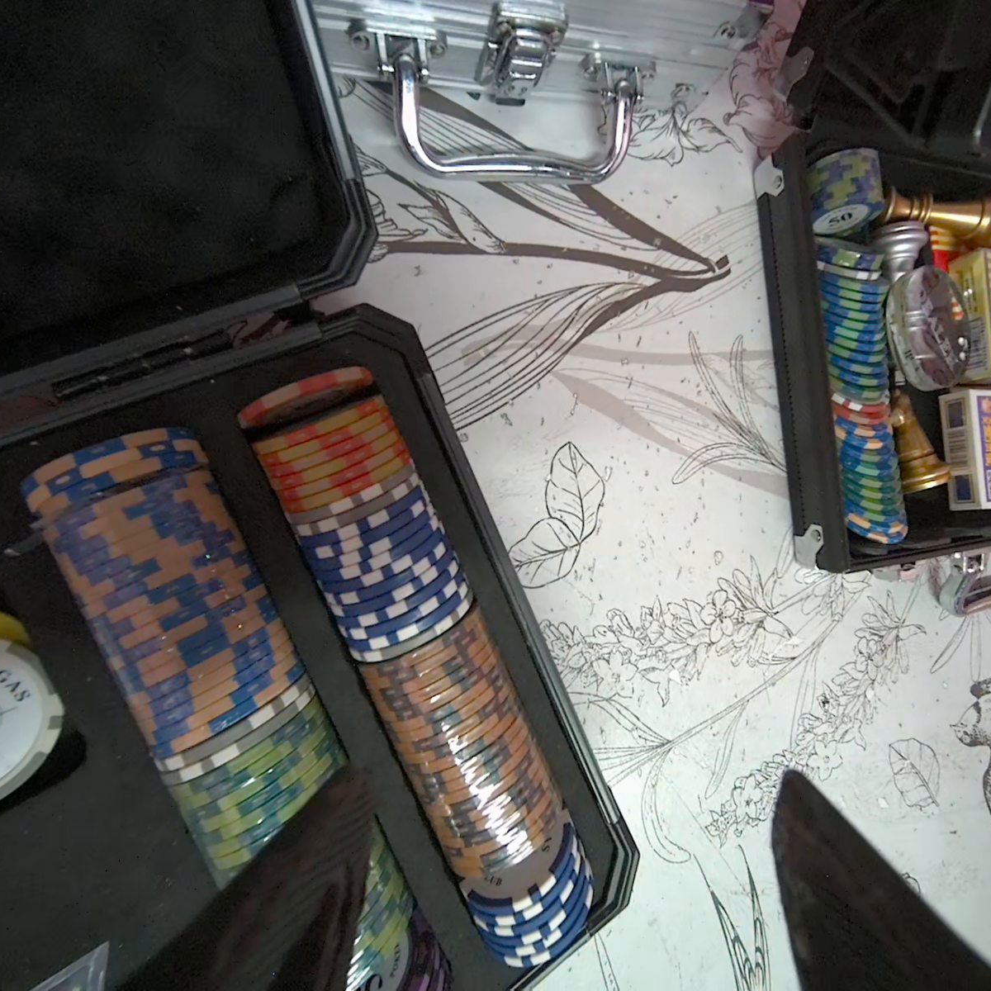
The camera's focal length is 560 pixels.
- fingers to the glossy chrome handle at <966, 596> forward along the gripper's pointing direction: 8.2 inches.
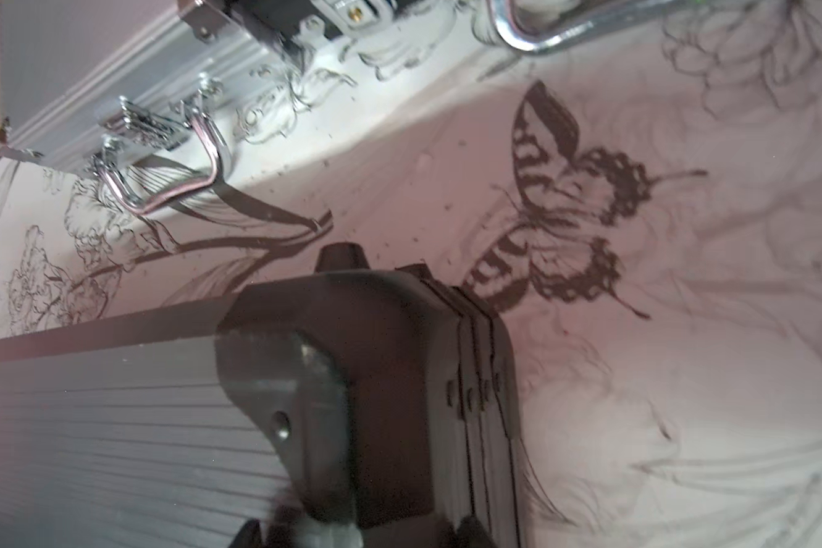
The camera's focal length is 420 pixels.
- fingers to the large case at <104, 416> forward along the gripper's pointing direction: 1.6 inches.
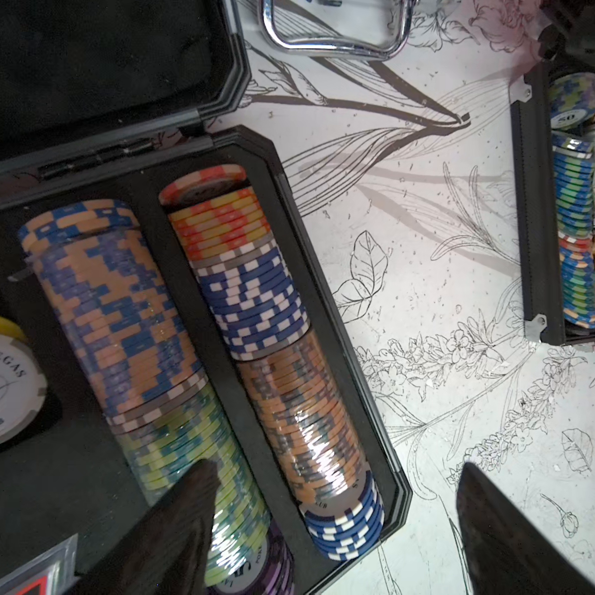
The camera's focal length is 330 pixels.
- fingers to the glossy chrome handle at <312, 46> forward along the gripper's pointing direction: 7.8 inches.
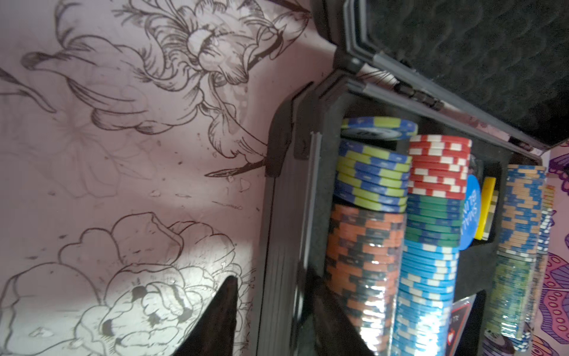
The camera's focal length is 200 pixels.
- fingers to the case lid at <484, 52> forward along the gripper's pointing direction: 3.0 inches.
